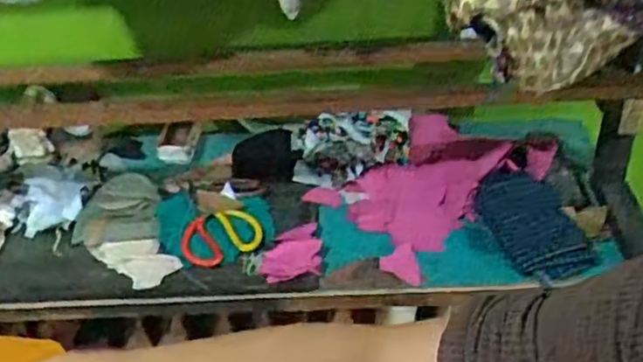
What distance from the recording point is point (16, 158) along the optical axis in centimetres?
128.2

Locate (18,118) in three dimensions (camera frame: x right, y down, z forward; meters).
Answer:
(-0.423, -0.087, 0.954)

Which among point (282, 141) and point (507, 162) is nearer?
point (507, 162)

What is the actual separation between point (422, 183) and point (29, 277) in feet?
2.136

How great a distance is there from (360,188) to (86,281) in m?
0.467

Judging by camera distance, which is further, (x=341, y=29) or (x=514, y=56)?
(x=341, y=29)

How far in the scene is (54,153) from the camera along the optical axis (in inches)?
50.31

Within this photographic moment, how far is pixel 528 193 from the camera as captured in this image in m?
1.096

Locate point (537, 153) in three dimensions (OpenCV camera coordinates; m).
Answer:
(0.349, -0.044, 1.102)

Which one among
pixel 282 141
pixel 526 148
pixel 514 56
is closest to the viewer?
pixel 514 56

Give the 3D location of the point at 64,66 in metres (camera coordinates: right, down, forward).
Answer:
(-0.444, -0.197, 1.177)

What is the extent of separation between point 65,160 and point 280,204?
45.1cm

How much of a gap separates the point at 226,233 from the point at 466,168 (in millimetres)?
411

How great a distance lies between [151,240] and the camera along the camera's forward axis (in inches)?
42.63

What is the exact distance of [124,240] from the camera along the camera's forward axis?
1.094m

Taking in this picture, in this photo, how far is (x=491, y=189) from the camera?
43.87 inches

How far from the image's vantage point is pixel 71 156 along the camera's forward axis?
4.227ft

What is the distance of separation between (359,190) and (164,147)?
0.374 meters

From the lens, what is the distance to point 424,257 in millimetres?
1049

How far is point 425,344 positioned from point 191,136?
1.005 metres

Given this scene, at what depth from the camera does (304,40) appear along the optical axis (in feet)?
3.835

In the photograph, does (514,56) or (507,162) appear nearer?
(514,56)

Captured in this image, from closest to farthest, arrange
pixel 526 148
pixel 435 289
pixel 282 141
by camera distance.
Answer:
1. pixel 435 289
2. pixel 526 148
3. pixel 282 141
